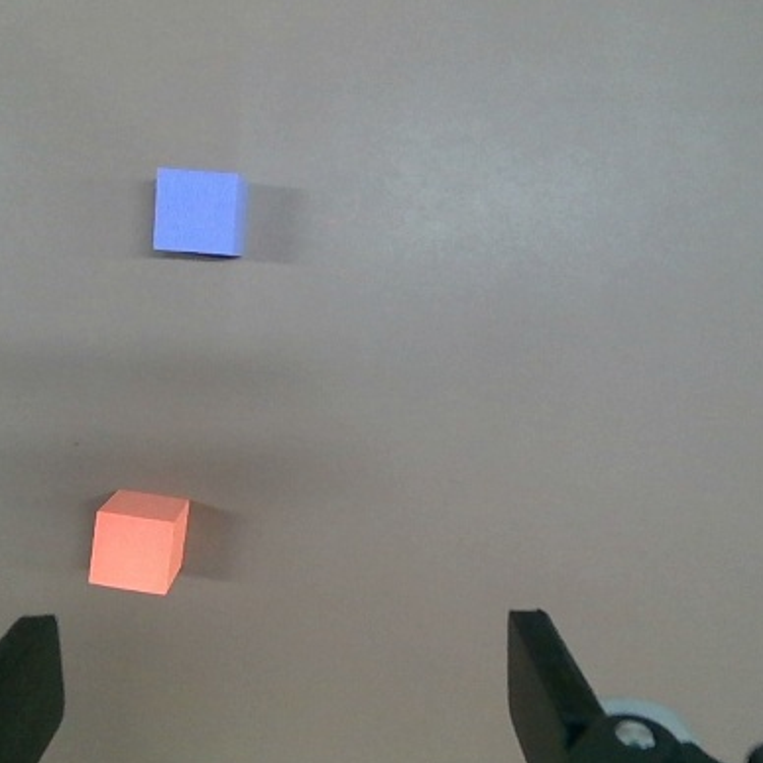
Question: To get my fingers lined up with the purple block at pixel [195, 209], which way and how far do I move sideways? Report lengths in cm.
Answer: About 8.8 centimeters left, I think.

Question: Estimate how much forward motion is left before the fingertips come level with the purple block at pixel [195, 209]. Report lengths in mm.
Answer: Still 415 millimeters.

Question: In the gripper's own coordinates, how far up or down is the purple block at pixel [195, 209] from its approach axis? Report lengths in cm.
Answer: Move the gripper 11.6 centimeters up.

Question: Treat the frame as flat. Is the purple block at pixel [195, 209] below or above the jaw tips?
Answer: In the frame, the purple block at pixel [195, 209] is above the jaw tips.

